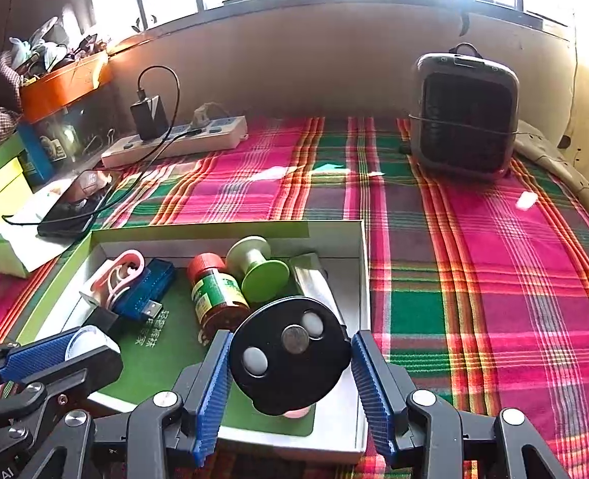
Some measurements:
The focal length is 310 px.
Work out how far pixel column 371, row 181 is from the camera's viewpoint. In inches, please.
12.4
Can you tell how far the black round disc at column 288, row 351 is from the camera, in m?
0.109
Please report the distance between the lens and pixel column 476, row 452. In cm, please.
5.8
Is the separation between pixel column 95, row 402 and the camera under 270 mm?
yep
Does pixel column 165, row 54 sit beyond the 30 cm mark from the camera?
yep
